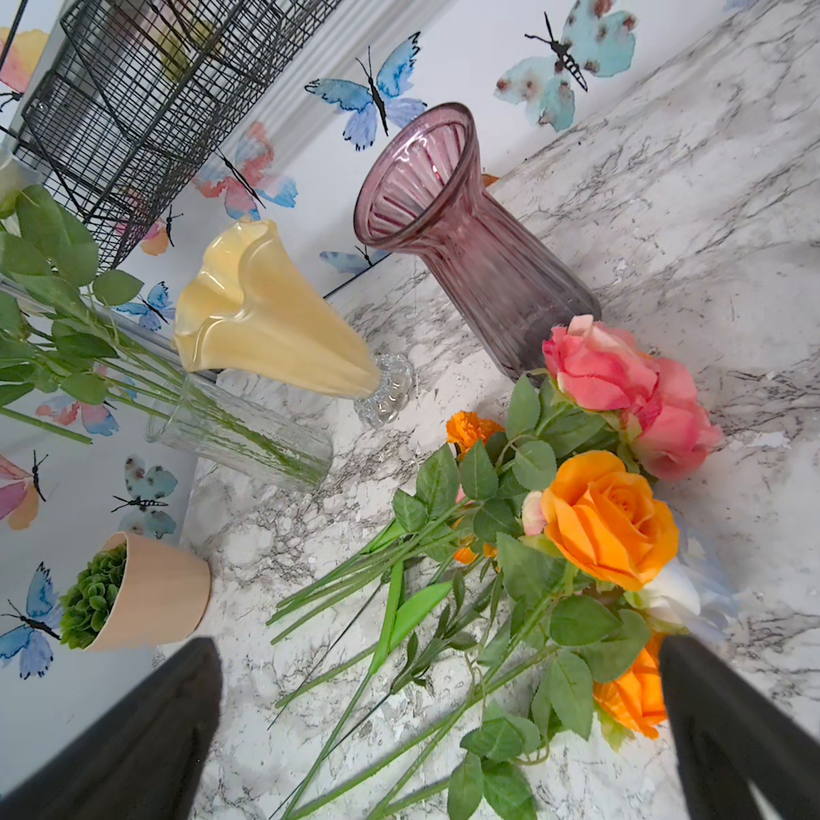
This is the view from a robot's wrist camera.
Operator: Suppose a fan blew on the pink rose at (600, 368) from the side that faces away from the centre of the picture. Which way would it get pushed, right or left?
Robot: Left
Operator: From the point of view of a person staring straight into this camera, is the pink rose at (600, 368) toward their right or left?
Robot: Left
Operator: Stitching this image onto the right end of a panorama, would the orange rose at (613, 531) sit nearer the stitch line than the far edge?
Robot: No
